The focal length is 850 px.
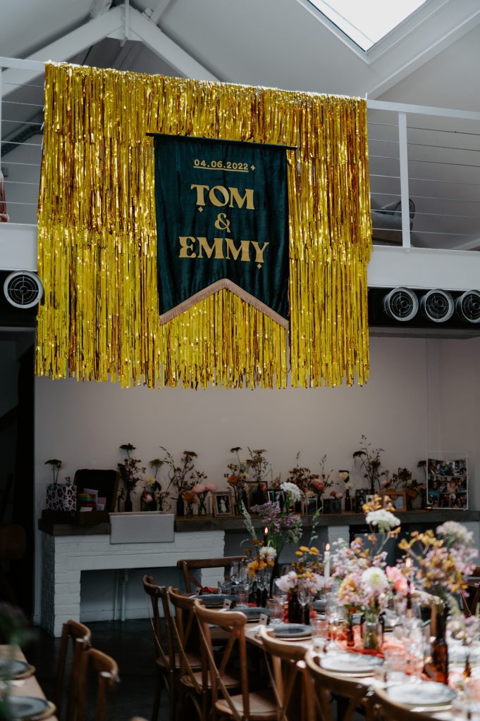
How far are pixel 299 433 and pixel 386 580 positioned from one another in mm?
5542

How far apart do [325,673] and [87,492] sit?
5233 millimetres

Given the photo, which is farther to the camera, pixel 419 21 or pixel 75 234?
pixel 419 21

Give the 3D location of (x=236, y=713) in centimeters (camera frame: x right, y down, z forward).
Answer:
(-2, 156, 374)

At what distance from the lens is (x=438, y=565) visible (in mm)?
3100

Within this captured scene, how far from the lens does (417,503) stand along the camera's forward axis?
9164 millimetres

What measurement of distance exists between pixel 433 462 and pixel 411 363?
1129 mm

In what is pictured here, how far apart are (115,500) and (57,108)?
3.90m

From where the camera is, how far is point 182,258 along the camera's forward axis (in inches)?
223

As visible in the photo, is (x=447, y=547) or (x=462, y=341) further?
(x=462, y=341)

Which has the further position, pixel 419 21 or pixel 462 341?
pixel 462 341

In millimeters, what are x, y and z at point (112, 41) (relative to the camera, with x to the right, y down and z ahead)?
(-1320, -3308, 8758)

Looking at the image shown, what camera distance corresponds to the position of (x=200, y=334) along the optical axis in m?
5.62

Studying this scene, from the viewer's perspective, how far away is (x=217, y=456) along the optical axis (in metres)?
8.66

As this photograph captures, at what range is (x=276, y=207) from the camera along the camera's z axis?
19.3 feet

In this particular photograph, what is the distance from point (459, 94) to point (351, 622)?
4.88 m

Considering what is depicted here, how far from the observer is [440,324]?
5.82m

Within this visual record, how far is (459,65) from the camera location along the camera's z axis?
6672 millimetres

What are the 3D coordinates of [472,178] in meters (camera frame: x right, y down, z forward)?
(2.12, -1.66, 7.71)

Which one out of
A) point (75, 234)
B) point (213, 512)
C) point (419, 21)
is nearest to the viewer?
point (75, 234)

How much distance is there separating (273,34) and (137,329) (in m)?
3.54

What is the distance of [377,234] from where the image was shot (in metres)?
7.27

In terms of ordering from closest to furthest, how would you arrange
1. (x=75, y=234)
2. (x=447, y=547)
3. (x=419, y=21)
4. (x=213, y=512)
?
(x=447, y=547) < (x=75, y=234) < (x=419, y=21) < (x=213, y=512)
